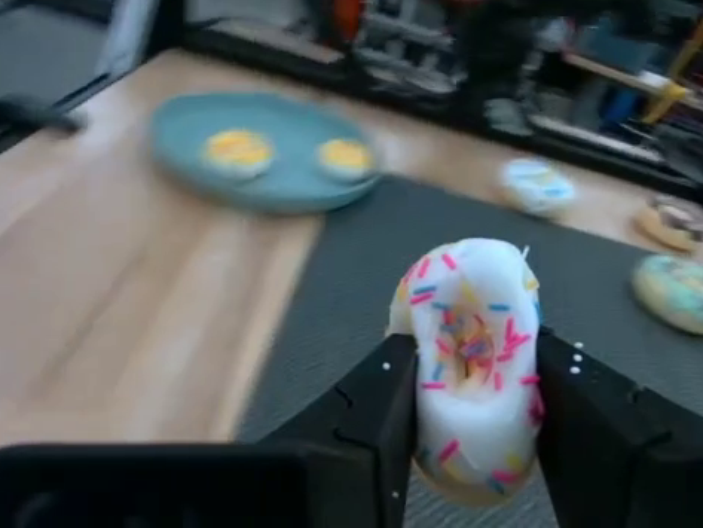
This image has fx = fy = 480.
[request] Suppose the gripper picks items starting from the bottom of the frame and working up. Which of the white sprinkled donut seen at (465, 305) or the yellow-iced donut seen at (347, 158) does it pick first?
[reply] the white sprinkled donut
[request] Which direction, left or right from the camera's perspective, does the white sprinkled donut seen at (465, 305) travel if someone pushes it directly away from the yellow-iced donut seen at (347, 158)?
[reply] right
[request] In the camera image, which one lacks the other on its left side: the white sprinkled donut seen at (465, 305) or the yellow-iced donut seen at (347, 158)?
[reply] the yellow-iced donut
